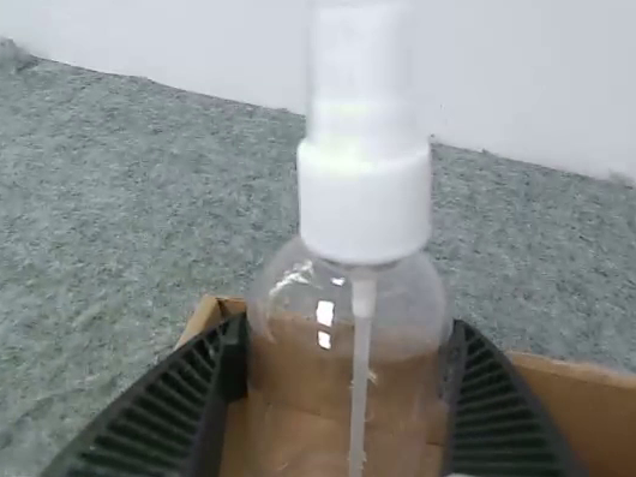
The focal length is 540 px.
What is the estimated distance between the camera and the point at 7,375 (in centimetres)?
20.4

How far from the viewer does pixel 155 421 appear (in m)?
0.092

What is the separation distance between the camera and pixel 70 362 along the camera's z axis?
8.18 inches

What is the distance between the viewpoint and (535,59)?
12.05 inches

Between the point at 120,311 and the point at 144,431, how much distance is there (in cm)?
14.4

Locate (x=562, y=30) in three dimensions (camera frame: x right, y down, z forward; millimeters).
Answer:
(132, -112, 292)

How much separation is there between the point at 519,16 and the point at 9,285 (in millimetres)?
289

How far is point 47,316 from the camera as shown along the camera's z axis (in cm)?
22.3

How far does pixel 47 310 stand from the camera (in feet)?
0.738

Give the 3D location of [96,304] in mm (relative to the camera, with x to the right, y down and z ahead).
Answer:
(-92, 27, 226)

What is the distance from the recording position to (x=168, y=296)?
229mm

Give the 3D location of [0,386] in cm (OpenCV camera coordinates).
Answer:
(-11.7, 5.5, 20.1)

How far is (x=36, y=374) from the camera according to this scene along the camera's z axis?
0.205 meters

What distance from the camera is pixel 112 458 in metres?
0.084
